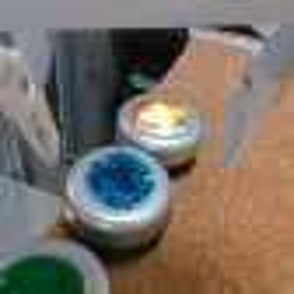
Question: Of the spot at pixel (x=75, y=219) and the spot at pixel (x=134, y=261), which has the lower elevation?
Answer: The spot at pixel (x=134, y=261)

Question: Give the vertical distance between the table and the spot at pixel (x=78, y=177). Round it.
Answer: 4cm

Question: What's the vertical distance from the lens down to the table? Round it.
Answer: 21cm

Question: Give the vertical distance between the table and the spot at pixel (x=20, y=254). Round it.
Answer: 4cm

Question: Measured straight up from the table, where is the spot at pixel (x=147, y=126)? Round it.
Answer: 4cm

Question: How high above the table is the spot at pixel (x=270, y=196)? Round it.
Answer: 0cm

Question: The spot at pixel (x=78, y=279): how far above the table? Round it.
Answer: 4cm

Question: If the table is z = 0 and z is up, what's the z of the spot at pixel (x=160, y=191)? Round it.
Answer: 4cm

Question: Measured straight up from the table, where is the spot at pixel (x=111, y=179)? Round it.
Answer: 4cm

